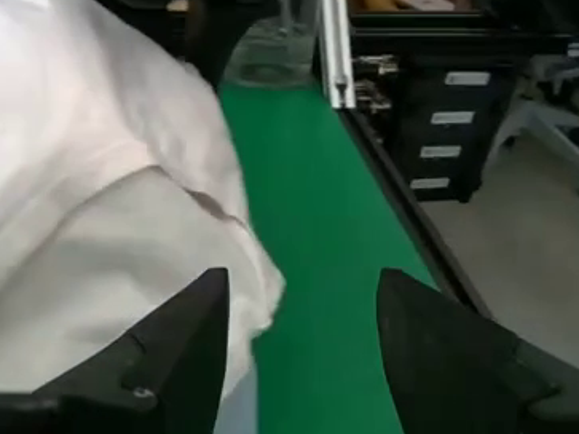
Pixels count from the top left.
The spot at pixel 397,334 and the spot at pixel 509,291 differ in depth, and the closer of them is the spot at pixel 397,334.
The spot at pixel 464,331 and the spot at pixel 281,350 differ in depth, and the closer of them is the spot at pixel 464,331.
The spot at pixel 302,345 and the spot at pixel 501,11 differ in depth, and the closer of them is the spot at pixel 302,345.
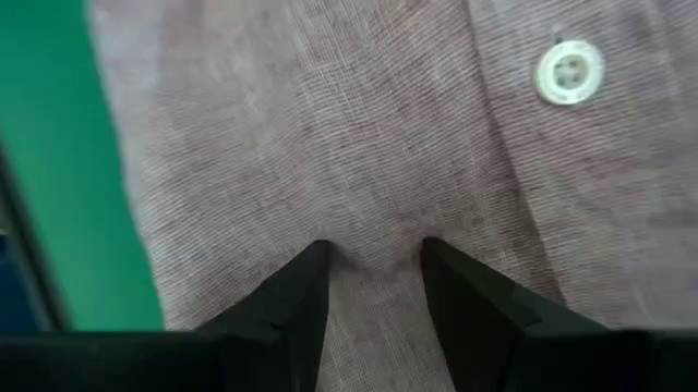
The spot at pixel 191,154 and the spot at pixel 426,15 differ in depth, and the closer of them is the spot at pixel 426,15.
